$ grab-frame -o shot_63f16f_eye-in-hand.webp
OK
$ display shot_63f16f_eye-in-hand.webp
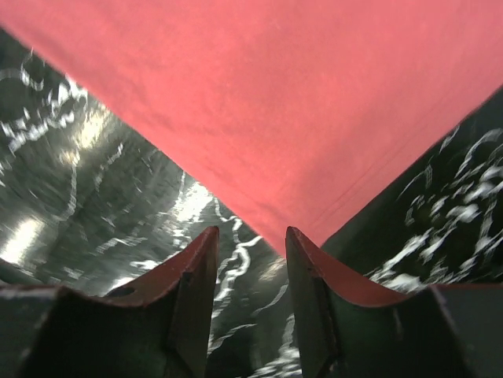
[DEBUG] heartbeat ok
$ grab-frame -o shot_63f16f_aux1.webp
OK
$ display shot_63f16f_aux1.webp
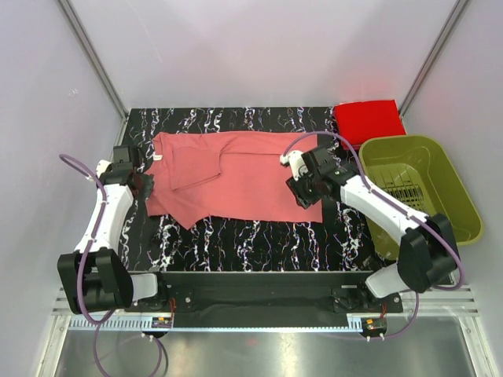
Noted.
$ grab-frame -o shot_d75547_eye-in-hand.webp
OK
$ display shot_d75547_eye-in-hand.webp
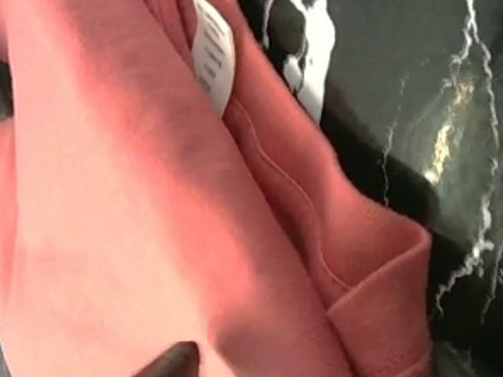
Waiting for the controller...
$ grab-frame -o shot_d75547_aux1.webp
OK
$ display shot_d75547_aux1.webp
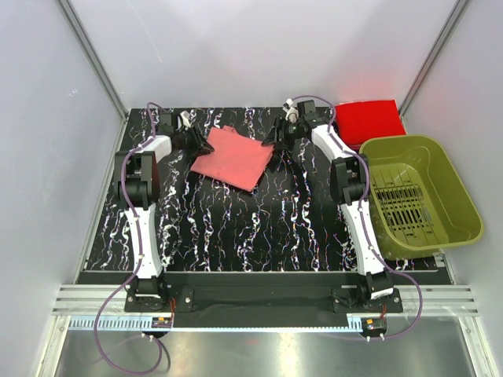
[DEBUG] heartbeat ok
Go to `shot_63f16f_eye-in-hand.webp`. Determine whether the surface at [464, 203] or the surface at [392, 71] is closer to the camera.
surface at [392, 71]
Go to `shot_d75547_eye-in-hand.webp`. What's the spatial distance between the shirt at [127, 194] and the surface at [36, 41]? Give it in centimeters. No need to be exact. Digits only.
7
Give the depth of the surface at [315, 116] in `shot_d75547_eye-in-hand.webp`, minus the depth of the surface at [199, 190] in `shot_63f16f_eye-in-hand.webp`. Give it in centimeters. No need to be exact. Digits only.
-7
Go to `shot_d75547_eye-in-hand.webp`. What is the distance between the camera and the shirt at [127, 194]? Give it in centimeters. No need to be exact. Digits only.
18
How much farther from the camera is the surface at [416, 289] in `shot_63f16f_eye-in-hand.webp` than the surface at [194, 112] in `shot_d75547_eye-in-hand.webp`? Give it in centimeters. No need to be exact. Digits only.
9
